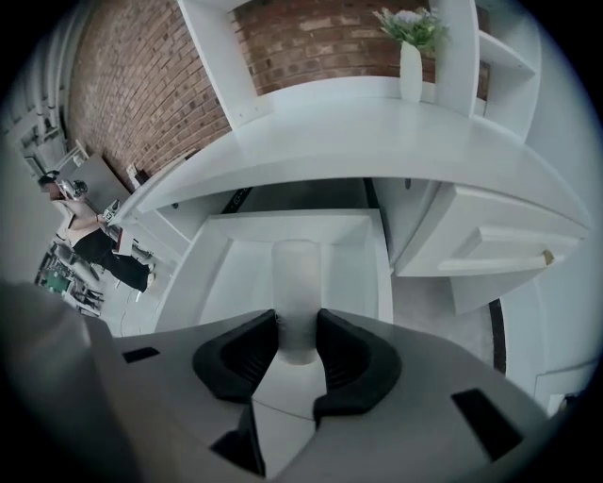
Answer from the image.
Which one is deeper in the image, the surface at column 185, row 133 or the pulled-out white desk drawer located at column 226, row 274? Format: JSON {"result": "surface at column 185, row 133"}
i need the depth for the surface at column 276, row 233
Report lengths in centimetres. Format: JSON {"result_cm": 25.0}
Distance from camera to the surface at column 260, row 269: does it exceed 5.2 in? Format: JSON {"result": true}
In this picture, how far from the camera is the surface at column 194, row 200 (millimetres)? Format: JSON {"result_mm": 258}
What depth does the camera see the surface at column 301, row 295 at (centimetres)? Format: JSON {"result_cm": 9.5}
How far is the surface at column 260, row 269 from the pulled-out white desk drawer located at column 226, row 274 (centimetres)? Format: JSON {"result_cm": 8.0}
